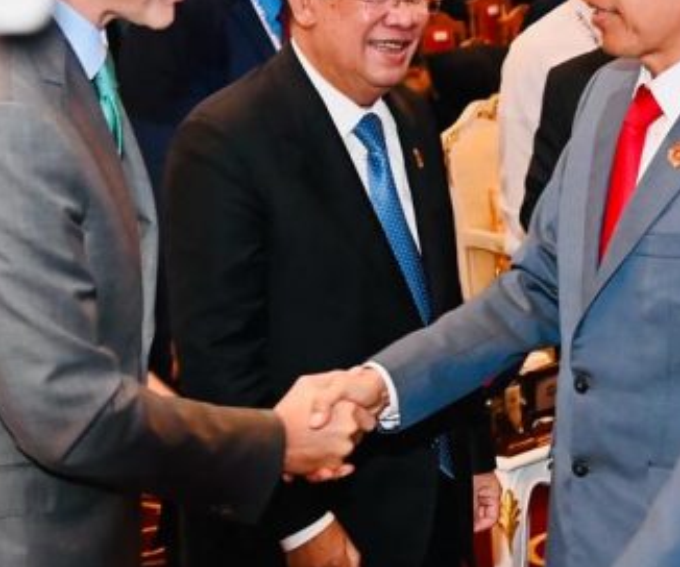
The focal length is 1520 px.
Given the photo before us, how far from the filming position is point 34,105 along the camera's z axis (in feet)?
5.44

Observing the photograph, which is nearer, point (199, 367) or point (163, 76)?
point (199, 367)

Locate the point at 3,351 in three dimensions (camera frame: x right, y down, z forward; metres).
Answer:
(-0.36, 0.07, 1.64)

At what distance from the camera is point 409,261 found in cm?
241

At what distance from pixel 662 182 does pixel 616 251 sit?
108mm

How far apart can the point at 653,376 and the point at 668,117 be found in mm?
361

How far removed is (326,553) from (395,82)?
734 millimetres

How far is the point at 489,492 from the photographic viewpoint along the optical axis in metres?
2.62

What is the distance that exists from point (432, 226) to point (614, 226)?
43 cm

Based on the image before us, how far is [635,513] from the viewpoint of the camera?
2028 mm

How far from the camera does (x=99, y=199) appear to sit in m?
1.71

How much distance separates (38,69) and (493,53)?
4669mm

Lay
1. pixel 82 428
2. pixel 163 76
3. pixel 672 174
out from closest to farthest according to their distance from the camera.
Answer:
pixel 82 428 < pixel 672 174 < pixel 163 76

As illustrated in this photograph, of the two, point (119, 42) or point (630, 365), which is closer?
point (630, 365)

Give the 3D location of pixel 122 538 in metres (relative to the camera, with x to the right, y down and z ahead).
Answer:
(-0.26, 0.31, 1.84)

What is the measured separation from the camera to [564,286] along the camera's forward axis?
6.93 ft

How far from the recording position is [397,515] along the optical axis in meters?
2.36

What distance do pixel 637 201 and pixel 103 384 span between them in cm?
75

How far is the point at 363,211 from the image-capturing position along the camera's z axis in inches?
90.8

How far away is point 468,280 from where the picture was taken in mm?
4730

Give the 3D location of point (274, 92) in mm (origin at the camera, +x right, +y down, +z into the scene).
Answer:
(-100, -292, 2321)

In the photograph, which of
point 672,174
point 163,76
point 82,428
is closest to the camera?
point 82,428
